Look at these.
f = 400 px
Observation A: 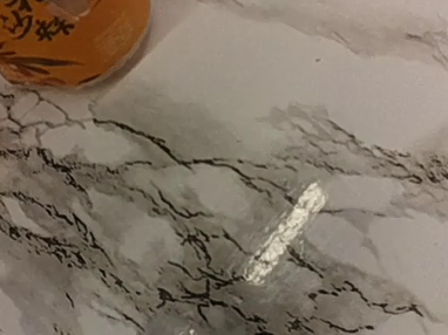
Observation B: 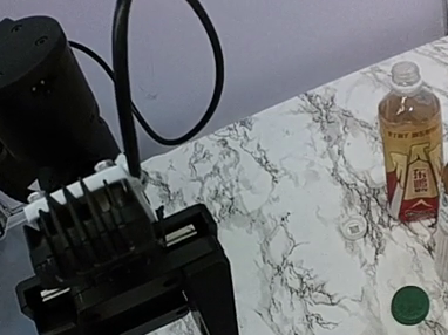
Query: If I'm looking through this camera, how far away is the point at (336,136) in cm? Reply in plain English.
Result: Around 58.9 centimetres.
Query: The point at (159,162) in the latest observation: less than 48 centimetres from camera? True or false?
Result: False.
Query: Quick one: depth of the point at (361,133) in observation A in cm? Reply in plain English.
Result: Looks like 12.9 centimetres.
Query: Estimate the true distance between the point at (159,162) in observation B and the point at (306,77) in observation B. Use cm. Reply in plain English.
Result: Best guess: 31.8 centimetres.
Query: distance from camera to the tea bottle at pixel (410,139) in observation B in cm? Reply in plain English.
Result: The tea bottle at pixel (410,139) in observation B sits about 36.1 centimetres away.
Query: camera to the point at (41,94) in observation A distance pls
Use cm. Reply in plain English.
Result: The camera is 13.5 centimetres from the point at (41,94) in observation A.
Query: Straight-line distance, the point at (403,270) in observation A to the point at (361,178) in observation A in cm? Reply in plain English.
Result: Around 3.2 centimetres.
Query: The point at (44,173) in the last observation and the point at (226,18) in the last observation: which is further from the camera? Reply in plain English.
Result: Probably the point at (226,18) in the last observation.
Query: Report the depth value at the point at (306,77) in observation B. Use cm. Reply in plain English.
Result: 74.6 centimetres or so.
